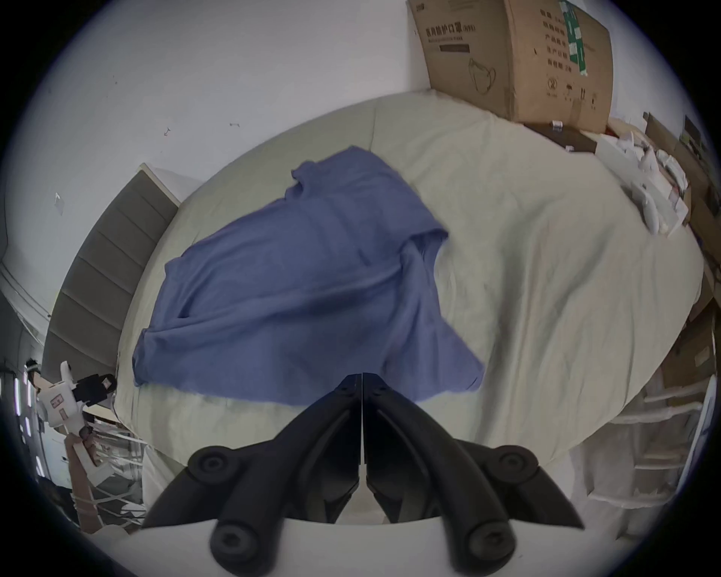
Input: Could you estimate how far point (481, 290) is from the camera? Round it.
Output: 19 cm.
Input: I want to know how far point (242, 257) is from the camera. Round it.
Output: 33 cm.
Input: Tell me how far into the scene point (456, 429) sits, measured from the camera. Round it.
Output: 14 cm.
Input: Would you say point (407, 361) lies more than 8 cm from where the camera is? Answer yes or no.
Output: Yes.
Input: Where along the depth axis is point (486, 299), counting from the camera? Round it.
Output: 18 cm.
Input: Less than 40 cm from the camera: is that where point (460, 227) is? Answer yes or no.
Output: Yes.
